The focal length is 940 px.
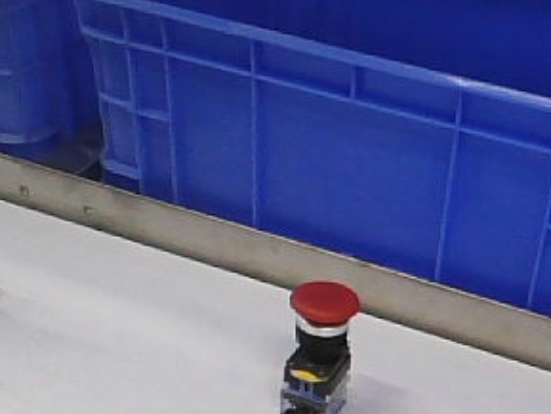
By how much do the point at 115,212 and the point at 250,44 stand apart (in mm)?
190

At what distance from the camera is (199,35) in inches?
24.31

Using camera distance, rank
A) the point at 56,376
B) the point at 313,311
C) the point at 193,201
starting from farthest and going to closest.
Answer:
the point at 193,201, the point at 56,376, the point at 313,311

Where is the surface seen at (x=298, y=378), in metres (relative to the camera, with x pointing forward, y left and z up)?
(0.516, -0.012, -0.095)

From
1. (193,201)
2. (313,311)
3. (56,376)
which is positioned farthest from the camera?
(193,201)

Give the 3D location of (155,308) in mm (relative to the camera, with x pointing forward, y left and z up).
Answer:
(633, 79, -67)

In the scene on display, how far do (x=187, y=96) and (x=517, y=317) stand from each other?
26.5 centimetres

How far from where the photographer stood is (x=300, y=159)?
2.073 feet

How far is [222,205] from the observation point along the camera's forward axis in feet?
2.251

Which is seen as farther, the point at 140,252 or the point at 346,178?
the point at 140,252

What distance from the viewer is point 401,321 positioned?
63.9 centimetres

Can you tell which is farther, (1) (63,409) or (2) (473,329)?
(2) (473,329)

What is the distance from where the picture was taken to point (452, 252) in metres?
0.609

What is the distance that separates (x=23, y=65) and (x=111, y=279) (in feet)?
0.573

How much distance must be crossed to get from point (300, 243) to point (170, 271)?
0.096 m

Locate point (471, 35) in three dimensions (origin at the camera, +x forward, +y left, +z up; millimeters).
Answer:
(845, -177, 155)

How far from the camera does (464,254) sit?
605 mm

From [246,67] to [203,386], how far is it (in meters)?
0.203

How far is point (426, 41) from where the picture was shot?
867mm

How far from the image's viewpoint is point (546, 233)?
566 mm

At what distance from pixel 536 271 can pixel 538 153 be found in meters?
0.084

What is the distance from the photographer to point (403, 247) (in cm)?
62.7
